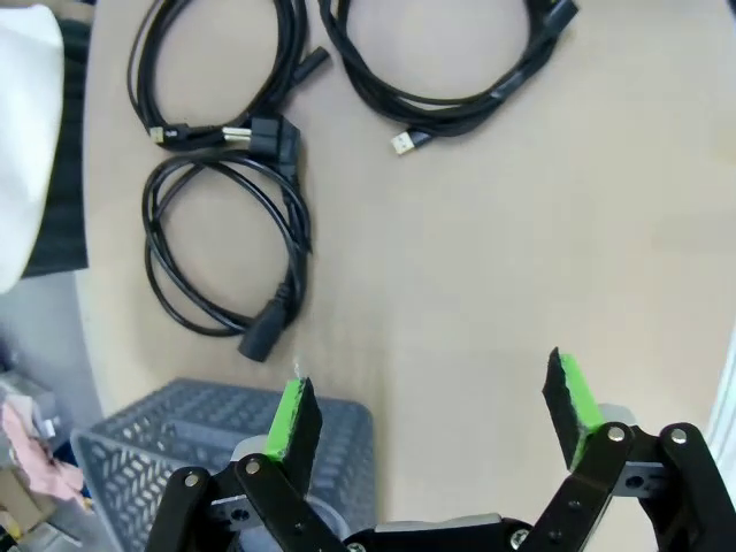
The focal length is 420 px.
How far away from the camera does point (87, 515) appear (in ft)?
6.577

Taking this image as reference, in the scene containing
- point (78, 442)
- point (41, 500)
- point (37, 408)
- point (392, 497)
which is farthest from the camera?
point (41, 500)

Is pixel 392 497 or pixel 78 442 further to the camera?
pixel 392 497

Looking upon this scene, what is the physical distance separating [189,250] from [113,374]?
0.185 meters

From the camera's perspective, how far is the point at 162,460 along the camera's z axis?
22.1 cm

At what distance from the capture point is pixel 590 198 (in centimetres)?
25.9

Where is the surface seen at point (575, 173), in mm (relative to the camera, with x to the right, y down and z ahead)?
(142, -75, 258)

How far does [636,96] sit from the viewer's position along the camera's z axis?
0.235m

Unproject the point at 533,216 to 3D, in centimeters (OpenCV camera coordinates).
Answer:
(11.2, -4.5, 27.0)

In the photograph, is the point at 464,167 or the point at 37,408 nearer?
the point at 464,167

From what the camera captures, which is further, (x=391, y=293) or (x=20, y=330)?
(x=20, y=330)

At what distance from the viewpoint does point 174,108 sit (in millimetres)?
307

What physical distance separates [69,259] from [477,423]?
453 millimetres

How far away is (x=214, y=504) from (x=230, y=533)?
0.046ft

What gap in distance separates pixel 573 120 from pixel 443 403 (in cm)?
23.0

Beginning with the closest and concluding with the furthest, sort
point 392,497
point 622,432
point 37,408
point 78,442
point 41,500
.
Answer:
point 622,432, point 78,442, point 392,497, point 37,408, point 41,500

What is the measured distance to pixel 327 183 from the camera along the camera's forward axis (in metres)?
0.295

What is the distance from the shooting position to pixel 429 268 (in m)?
0.292

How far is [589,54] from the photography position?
0.236m

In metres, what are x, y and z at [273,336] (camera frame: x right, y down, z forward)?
(-0.069, 0.039, 0.294)

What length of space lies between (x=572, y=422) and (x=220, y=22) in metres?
0.361

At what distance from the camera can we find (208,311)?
1.066 feet

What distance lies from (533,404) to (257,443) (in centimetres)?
25.0
